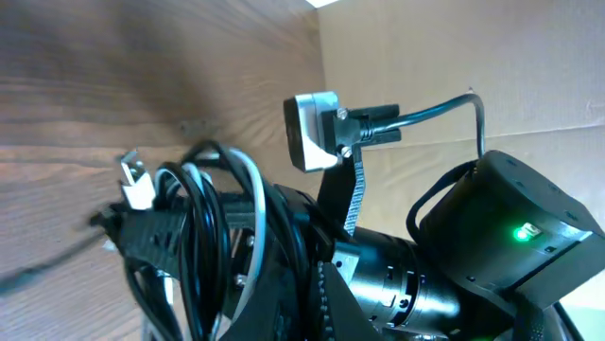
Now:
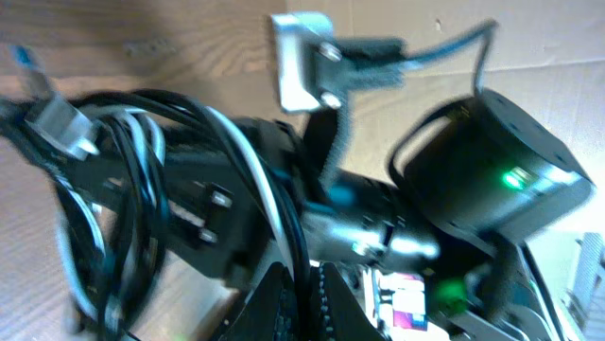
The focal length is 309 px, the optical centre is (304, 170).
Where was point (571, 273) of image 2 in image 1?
out of view
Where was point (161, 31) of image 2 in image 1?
[211, 109]
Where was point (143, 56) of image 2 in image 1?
[194, 129]
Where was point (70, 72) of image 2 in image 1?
[135, 144]
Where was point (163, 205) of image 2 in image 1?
moved
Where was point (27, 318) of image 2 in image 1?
out of view
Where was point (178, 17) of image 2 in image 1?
[226, 97]
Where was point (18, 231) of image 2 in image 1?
[75, 277]
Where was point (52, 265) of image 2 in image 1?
[96, 311]
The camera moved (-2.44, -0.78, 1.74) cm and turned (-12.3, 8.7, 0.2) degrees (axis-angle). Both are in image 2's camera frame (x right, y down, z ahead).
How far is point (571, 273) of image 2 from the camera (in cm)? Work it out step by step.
Same point in image 1: out of view, so can't triangulate
Depth by eye ~ 312.5 cm
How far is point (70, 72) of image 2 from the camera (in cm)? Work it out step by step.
Same point in image 1: (135, 144)
Lens distortion: small
With the camera's turn undone = (135, 144) rotated by (12.3, -8.7, -0.2) degrees = (58, 69)
Parallax in x = 58 - 70 = -12 px
Pixels from centre = 58 - 304 = -246 px
Depth = (focal length * move right - pixels from centre * move ahead) / parallax = (309 * (-2.44) - (-246) * 1.74) / (-12) = (-753.96 - (-428.04)) / (-12) = -325.92 / (-12) = 27.2 cm
